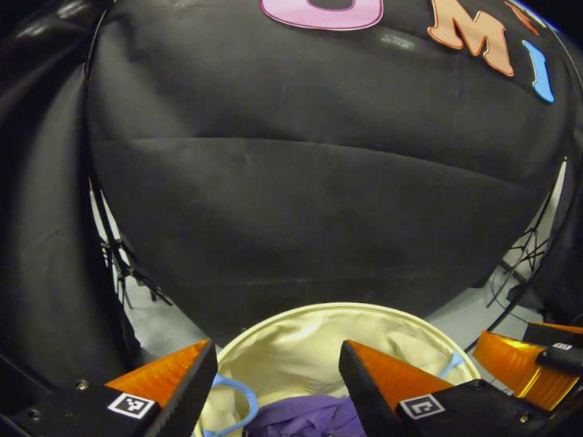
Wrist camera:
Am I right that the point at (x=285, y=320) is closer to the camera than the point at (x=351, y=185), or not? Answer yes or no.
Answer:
yes
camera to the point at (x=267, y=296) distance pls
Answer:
Along the camera's viewing axis, the point at (x=267, y=296) is 22.4 in out.
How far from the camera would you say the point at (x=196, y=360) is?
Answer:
The point at (x=196, y=360) has a depth from the camera of 4.0 in.
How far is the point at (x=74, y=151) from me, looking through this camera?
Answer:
The photo places the point at (x=74, y=151) at a depth of 12.4 in.
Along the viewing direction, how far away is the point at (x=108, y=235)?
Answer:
The depth at the point at (x=108, y=235) is 18.1 in.
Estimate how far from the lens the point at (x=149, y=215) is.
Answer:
The point at (x=149, y=215) lies at roughly 17.2 in from the camera.
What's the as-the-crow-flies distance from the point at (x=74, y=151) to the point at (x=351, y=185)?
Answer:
Measured in 3D, the distance from the point at (x=74, y=151) to the point at (x=351, y=185) is 21.3 in.
